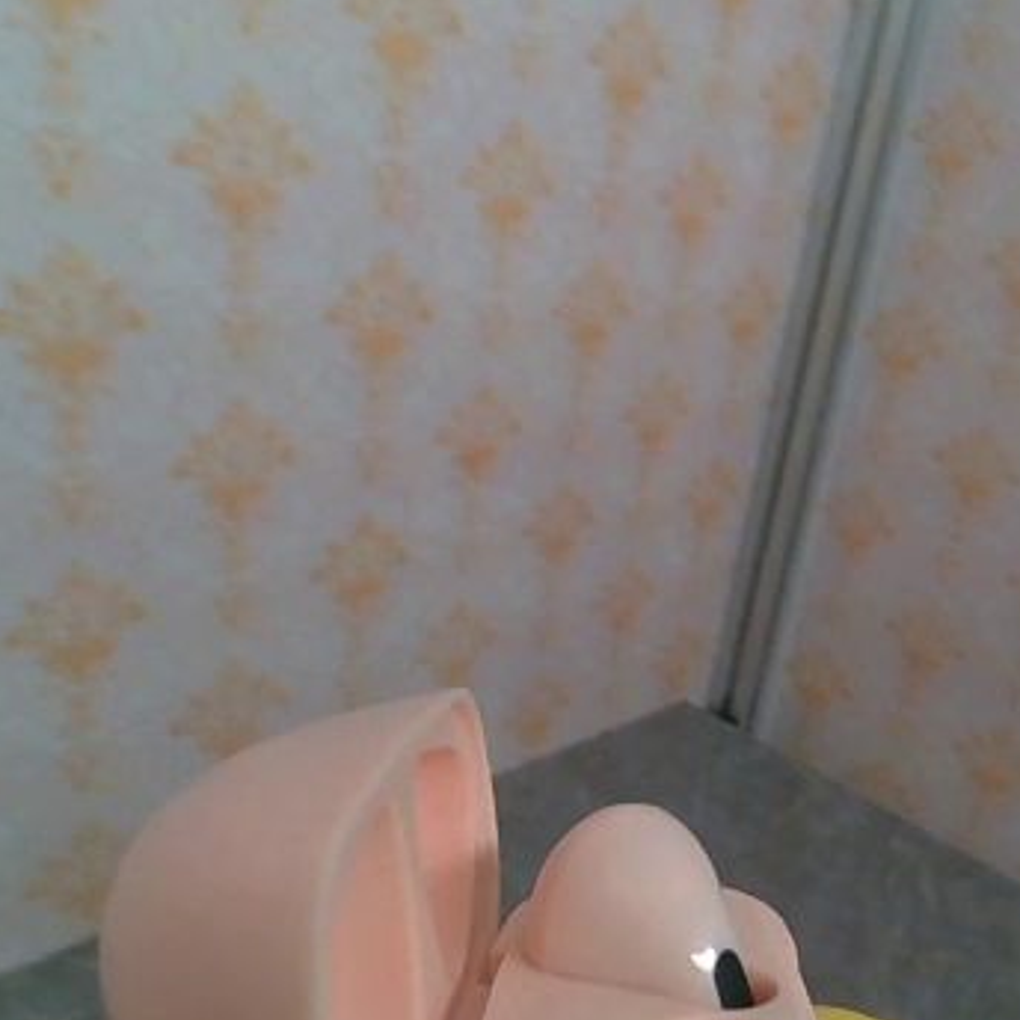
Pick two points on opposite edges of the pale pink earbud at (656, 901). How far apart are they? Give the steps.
Physical span ≈ 1.3 cm
Endpoints: (538, 876), (726, 916)
Apparent span = √((726 - 538)² + (916 - 876)²) = 192 px
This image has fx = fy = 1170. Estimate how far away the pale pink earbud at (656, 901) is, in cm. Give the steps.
Distance = focal length × physical span / apparent span = 1170 × 1.3 / 192 = 7.9 cm
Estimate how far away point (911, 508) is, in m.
0.779
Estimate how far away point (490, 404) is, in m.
0.608
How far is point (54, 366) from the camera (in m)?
0.433
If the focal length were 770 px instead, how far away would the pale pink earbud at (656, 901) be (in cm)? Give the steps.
Distance = focal length × physical span / apparent span = 770 × 1.3 / 192 = 5.2 cm
